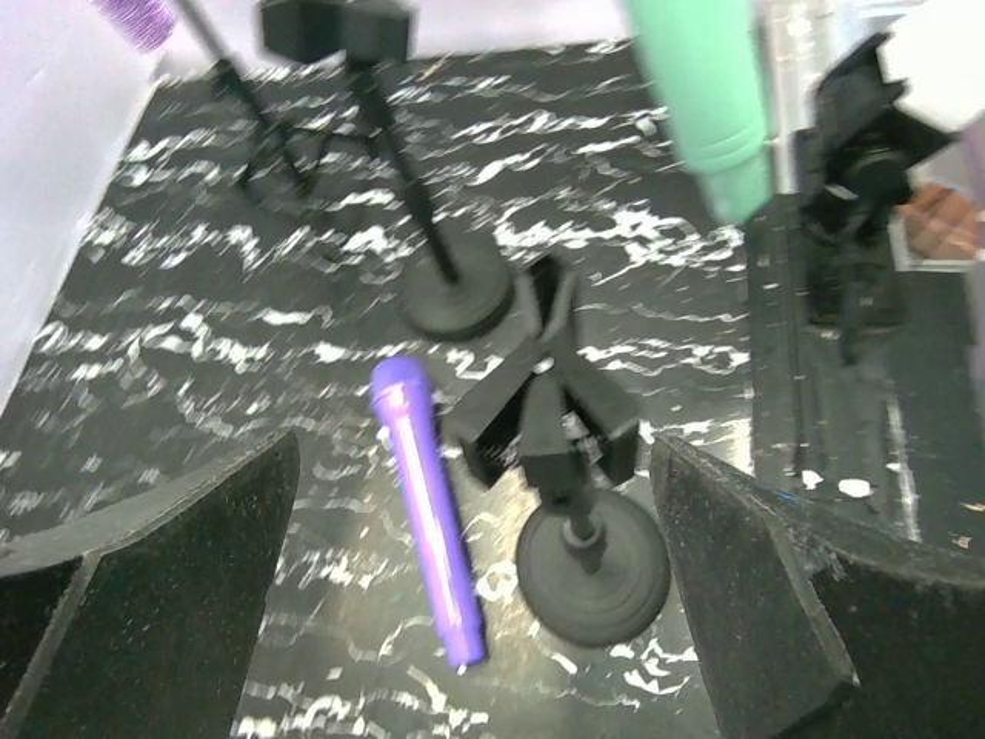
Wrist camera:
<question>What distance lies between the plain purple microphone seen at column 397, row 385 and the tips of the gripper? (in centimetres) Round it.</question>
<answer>~33 cm</answer>
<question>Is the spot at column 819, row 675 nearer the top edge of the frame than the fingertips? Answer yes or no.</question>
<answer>No</answer>
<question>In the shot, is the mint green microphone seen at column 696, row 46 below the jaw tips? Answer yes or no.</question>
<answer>No</answer>
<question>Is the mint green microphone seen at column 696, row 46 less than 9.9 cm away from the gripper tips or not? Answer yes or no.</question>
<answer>No</answer>
